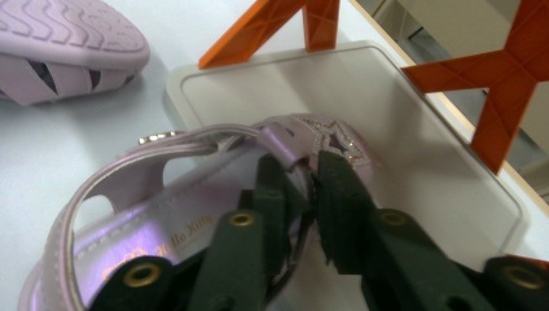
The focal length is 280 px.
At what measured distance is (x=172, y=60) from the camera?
0.207 meters

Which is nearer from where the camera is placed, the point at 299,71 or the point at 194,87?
the point at 194,87

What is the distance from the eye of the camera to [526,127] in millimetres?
1289

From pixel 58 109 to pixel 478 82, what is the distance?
1.106 ft

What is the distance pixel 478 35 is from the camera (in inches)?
59.78

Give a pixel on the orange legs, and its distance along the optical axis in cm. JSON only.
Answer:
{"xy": [499, 84], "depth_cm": 25.6}

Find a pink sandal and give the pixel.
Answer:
[130, 253]

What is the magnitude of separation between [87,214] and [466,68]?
1.064 ft

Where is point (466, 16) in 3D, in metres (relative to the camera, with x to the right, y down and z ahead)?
(1.052, -0.760, 1.524)

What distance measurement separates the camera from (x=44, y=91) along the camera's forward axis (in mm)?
134

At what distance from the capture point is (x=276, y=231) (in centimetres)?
7.5

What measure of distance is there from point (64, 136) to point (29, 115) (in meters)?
0.021

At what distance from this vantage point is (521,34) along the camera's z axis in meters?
0.233

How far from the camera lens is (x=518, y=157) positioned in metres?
1.592

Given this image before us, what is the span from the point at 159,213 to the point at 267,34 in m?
0.149

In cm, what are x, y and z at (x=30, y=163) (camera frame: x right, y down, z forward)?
(-12.0, 0.4, 13.8)

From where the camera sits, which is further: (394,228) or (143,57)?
(143,57)

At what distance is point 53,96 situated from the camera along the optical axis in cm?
14.0
